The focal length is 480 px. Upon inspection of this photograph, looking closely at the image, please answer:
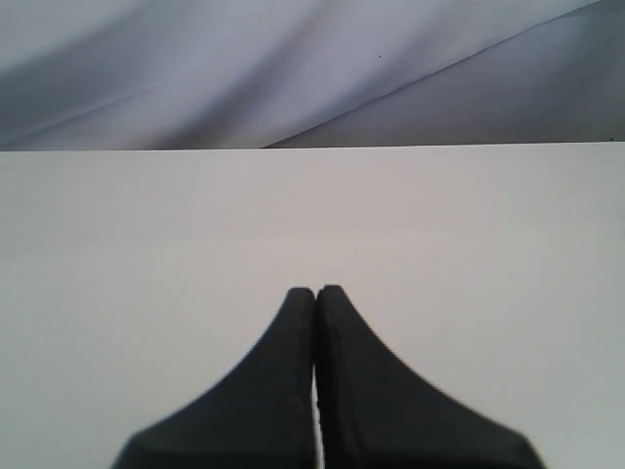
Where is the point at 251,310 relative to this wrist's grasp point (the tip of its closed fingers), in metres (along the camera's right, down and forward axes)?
(-0.051, 0.049, 0.278)

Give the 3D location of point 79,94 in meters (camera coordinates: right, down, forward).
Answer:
(-0.412, -0.211, 0.865)

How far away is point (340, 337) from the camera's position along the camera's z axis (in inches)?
3.52

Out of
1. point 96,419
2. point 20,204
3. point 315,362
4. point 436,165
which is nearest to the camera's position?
point 315,362

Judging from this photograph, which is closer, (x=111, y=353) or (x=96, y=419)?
(x=96, y=419)

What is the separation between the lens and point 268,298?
410 mm

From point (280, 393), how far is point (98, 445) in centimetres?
28.2

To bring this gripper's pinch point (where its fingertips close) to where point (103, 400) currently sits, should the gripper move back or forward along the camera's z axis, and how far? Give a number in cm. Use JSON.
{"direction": "forward", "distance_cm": 20.3}

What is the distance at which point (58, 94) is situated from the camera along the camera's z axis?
862 mm

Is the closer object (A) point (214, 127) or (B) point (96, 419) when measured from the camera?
(B) point (96, 419)

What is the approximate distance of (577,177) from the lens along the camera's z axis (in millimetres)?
606

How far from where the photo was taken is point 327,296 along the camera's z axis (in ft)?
0.36

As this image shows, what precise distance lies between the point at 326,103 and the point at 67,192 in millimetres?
511

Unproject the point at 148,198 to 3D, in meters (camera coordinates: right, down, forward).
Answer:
(-0.189, -0.016, 0.561)

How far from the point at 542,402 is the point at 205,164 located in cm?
47.6

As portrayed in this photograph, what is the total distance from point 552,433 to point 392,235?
23.2 centimetres

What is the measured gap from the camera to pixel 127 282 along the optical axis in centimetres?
42.9

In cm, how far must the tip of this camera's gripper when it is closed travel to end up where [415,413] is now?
5.8

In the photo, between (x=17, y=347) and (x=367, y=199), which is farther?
(x=367, y=199)

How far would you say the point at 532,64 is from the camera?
0.91m

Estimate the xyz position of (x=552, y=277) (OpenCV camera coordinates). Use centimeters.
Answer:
(21.5, 5.8, 43.3)

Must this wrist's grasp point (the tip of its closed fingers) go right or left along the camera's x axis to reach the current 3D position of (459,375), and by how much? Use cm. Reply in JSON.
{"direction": "right", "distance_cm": 10.2}

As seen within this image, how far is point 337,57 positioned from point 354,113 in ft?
0.39

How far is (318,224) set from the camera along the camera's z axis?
20.16 inches

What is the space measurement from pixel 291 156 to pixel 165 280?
0.29m

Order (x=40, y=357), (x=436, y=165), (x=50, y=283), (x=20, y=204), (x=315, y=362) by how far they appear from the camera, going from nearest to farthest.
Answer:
1. (x=315, y=362)
2. (x=40, y=357)
3. (x=50, y=283)
4. (x=20, y=204)
5. (x=436, y=165)

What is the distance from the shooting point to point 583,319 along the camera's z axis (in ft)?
1.27
